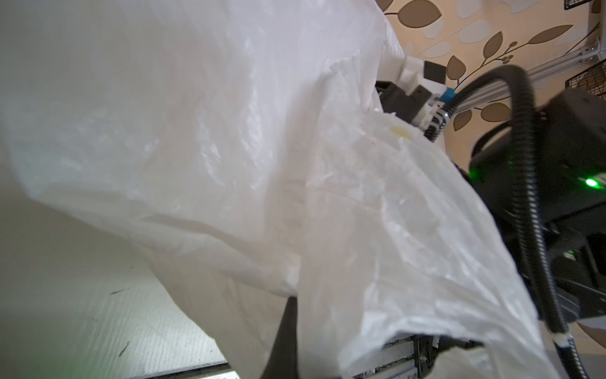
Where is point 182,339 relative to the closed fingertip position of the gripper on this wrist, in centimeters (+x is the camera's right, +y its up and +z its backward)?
(-10.6, -7.5, -9.2)

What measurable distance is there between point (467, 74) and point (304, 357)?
0.967 m

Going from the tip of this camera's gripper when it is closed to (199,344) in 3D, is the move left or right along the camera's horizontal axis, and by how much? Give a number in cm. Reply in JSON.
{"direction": "left", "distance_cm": 9.4}

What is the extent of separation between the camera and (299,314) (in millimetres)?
79

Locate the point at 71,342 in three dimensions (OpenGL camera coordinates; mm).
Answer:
(-160, -100, -146)

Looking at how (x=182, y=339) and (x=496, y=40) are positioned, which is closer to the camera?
(x=182, y=339)

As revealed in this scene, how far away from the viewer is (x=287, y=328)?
7.3 centimetres

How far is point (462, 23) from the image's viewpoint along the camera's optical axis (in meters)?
0.587

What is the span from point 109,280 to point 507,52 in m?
1.020

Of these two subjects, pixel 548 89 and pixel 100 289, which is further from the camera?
pixel 548 89

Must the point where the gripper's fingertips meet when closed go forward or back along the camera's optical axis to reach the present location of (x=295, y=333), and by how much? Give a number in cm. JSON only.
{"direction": "back", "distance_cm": 2.4}

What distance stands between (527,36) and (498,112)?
0.226m

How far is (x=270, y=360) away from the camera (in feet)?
0.204

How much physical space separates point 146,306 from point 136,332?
0.059ft

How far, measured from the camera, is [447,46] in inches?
25.45

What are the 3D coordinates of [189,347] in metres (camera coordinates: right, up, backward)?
(-0.101, -0.134, -0.189)

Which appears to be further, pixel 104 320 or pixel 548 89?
pixel 548 89

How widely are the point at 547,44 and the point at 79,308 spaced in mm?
1090

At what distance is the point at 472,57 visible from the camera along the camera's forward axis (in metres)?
0.671

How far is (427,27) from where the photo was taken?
0.603 metres

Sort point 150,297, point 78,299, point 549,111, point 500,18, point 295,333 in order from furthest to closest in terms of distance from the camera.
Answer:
point 500,18, point 150,297, point 78,299, point 549,111, point 295,333

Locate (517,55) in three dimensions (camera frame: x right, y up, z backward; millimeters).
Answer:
(664, 384, -647)

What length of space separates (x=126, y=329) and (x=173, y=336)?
0.036 metres

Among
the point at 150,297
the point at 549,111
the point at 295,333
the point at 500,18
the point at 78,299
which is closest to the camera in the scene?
the point at 295,333

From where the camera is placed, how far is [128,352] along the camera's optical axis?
6.45 inches

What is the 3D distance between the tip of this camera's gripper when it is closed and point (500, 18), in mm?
855

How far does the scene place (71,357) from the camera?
0.478 feet
